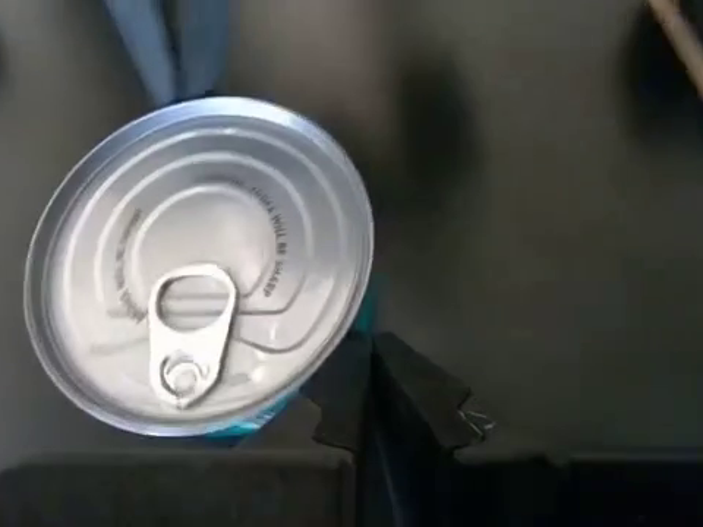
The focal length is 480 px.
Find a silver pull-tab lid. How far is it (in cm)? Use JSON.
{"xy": [186, 352], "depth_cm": 10.9}
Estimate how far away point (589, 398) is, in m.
0.12
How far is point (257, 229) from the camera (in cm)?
11.9
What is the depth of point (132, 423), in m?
0.10
